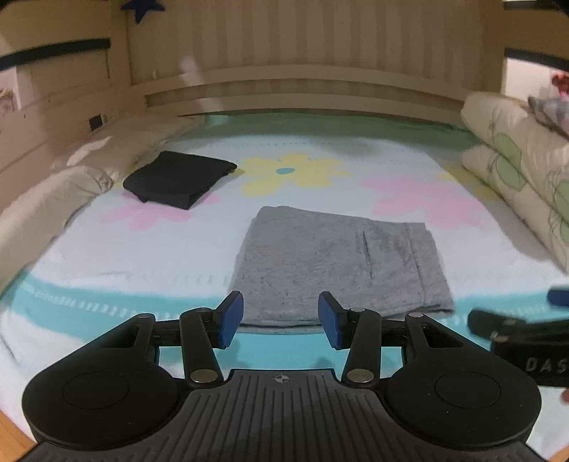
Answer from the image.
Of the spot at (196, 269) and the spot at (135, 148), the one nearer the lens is the spot at (196, 269).
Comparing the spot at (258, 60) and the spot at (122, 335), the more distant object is the spot at (258, 60).
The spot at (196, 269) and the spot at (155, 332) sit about 30 centimetres from each other.
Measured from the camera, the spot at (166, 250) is 41 centimetres away.
